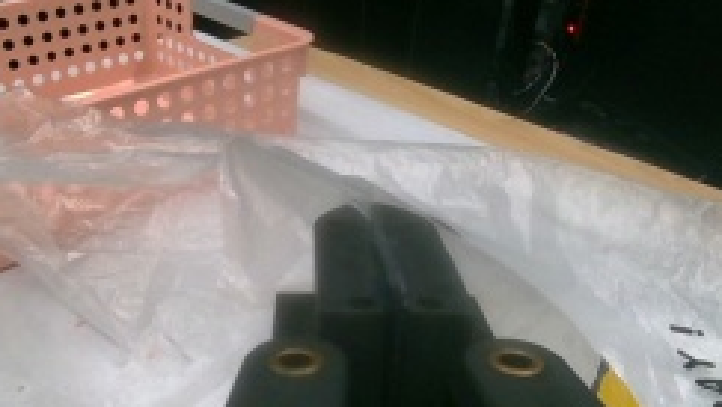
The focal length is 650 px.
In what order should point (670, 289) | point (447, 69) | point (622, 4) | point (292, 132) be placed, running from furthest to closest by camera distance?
point (622, 4) > point (447, 69) > point (292, 132) > point (670, 289)

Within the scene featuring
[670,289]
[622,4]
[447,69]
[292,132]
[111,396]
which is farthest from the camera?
[622,4]

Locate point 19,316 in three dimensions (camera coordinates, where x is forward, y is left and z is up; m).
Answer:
(0.301, 0.167, -0.055)

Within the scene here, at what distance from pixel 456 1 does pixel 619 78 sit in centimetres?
59.1

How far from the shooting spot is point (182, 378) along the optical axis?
0.27 meters

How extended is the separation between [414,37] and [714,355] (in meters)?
1.20

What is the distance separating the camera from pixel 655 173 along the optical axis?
1.570 ft

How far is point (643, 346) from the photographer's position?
0.990 feet

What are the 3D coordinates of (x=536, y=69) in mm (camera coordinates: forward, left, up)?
(1805, -470, 359)

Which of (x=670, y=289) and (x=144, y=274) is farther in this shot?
(x=670, y=289)

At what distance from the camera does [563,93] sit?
1871 mm

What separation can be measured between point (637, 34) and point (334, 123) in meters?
1.45

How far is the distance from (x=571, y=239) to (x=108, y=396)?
24.6 centimetres

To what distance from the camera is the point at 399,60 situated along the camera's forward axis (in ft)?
4.79

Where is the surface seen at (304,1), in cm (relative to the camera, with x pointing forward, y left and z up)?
(143.4, 12.6, 44.1)

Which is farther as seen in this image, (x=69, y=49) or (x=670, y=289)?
(x=69, y=49)

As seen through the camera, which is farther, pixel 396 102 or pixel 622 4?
pixel 622 4

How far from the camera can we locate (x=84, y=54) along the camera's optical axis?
52.0 cm

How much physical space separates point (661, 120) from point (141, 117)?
1630mm

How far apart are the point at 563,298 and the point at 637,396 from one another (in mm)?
64

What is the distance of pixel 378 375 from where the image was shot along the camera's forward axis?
0.08 meters

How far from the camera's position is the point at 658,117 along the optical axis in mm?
1723

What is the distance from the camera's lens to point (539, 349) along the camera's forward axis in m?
0.08
